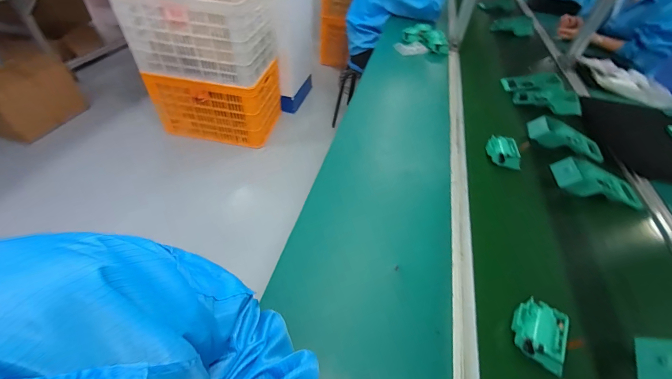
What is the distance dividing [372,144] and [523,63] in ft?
3.794

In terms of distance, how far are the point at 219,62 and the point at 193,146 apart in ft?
2.102

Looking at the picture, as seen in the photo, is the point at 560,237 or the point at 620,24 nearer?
the point at 560,237

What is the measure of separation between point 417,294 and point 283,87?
182.1 cm

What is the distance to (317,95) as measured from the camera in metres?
2.169

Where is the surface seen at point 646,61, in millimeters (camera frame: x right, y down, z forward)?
(1352, -558, 1302)

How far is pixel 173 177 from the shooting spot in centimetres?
199.2

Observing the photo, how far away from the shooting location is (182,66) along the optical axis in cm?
150.2

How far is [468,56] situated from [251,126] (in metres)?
1.221

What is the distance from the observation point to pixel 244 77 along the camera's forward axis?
4.948ft

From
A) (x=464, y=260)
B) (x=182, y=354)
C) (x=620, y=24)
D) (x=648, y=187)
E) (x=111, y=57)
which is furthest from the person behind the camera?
(x=111, y=57)

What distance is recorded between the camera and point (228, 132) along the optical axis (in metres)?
1.744

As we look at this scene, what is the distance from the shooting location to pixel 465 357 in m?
0.431

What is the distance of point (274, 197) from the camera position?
1939 millimetres

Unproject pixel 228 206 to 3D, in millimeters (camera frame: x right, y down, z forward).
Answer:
(-714, 113, 1989)

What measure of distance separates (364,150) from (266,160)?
127.2 cm

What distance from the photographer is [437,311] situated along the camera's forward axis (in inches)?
19.13

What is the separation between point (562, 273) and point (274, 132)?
1.877m

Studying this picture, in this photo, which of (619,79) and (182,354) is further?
(619,79)

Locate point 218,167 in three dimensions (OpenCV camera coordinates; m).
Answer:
(-0.757, -0.141, 1.927)

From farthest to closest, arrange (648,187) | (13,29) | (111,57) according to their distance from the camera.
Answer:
(111,57) → (13,29) → (648,187)

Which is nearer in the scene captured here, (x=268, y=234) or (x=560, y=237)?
(x=560, y=237)

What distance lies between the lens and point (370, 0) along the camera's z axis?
59.28 inches
